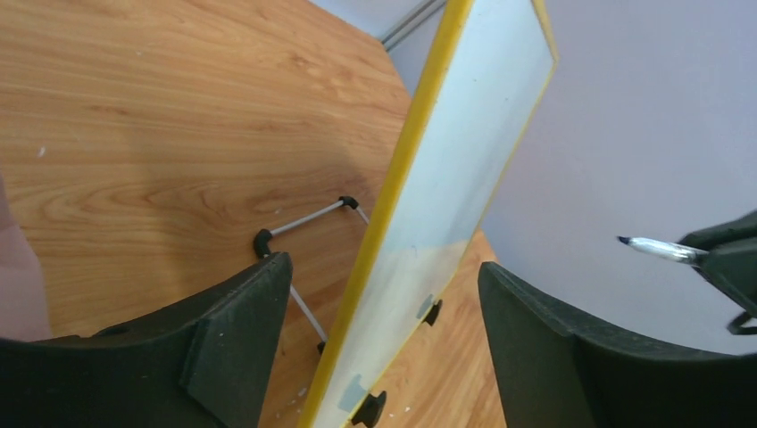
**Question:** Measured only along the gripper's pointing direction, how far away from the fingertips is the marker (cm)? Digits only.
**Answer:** 4.1

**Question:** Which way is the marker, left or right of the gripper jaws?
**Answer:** right

